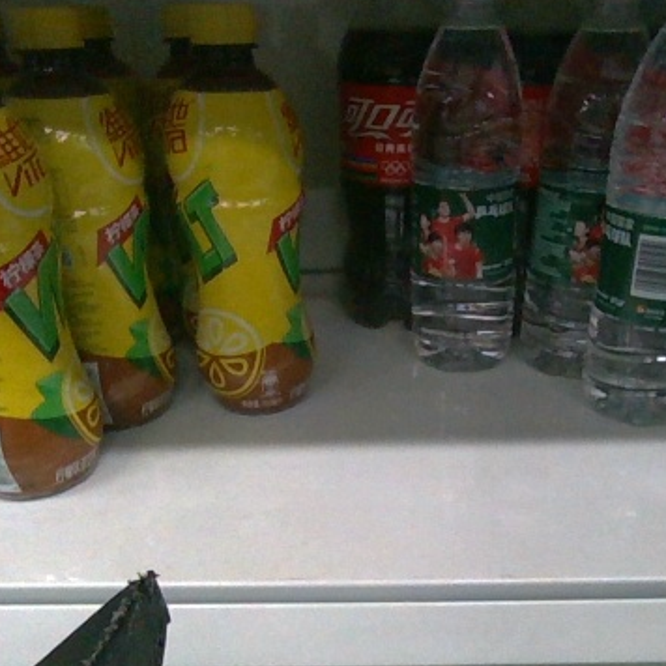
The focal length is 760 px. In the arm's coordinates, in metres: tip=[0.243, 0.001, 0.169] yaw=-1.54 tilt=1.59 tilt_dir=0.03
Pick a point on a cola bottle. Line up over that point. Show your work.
Cola bottle: pixel (382, 159)
Going straight down, the gripper lands: below the picture
Gap right in the picture ≈ -0.020 m
Gap up in the picture ≈ 0.410 m
Picture right, in the arm's axes = (cos(yaw), sin(yaw)) = (cos(-1.54), sin(-1.54)) = (0.031, -1.000)
Picture up, in the arm's axes = (-sin(yaw), cos(yaw)) = (1.000, 0.031)
Move = gap right × picture right + gap up × picture up = -0.020 × (0.031, -1.000) + 0.410 × (1.000, 0.031) = (0.409, 0.033) m
New position = tip + move = (0.243, 0.001) + (0.409, 0.033) = (0.652, 0.034) m
Distance to move = √(0.409² + 0.033²) = 0.410 m
Lined up before moving (within 0.02 m)? 0.410 ≥ 0.02, so no
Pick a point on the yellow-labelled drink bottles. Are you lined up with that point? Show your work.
Yellow-labelled drink bottles: pixel (28, 234)
Going straight down, the gripper lands: below the picture
Gap right in the picture ≈ -0.158 m
Gap up in the picture ≈ 0.226 m
Picture right, in the arm's axes = (cos(yaw), sin(yaw)) = (cos(-1.54), sin(-1.54)) = (0.031, -1.000)
Picture up, in the arm's axes = (-sin(yaw), cos(yaw)) = (1.000, 0.031)
Move = gap right × picture right + gap up × picture up = -0.158 × (0.031, -1.000) + 0.226 × (1.000, 0.031) = (0.221, 0.165) m
New position = tip + move = (0.243, 0.001) + (0.221, 0.165) = (0.464, 0.166) m
Distance to move = √(0.221² + 0.165²) = 0.276 m
Lined up (within 0.02 m)? 0.276 ≥ 0.02, so no
